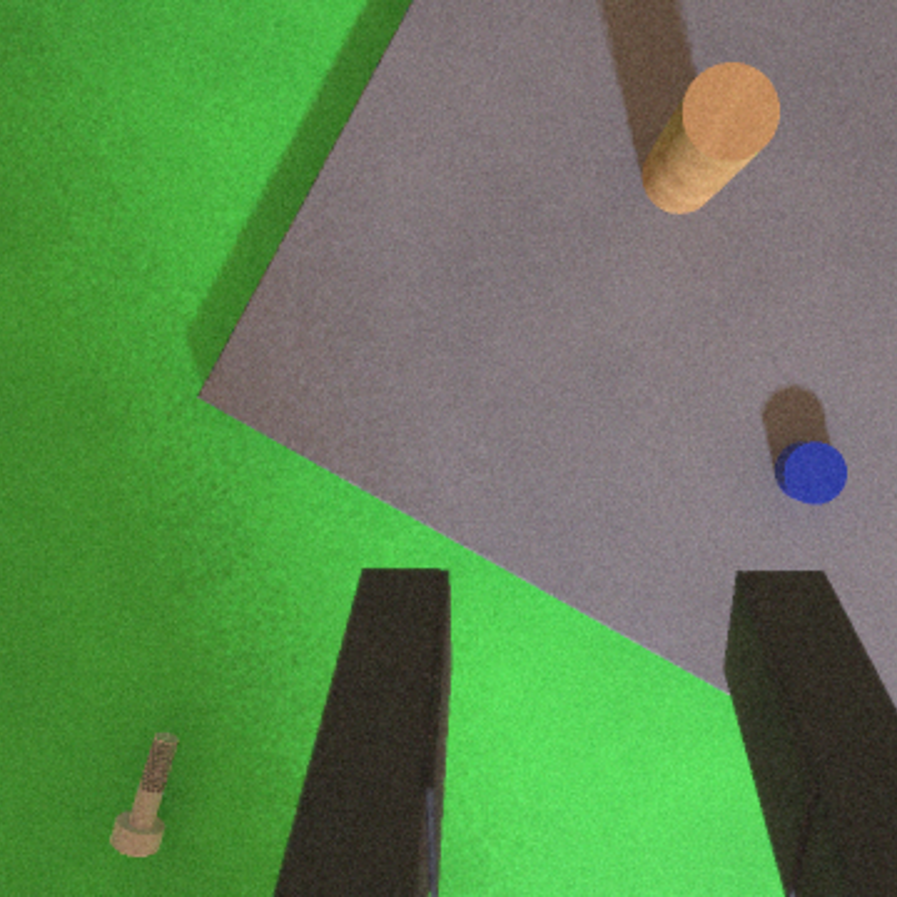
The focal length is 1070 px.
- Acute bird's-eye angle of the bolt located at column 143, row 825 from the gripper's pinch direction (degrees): 73°
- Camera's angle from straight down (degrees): 4°
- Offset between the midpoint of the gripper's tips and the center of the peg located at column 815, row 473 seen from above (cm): 5 centimeters
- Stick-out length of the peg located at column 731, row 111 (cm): 4 centimeters
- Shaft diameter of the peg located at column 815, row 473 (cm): 1 centimeter
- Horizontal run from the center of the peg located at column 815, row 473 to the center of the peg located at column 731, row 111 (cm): 6 centimeters
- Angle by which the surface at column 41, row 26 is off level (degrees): 0°
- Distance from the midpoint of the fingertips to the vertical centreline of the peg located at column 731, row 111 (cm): 7 centimeters
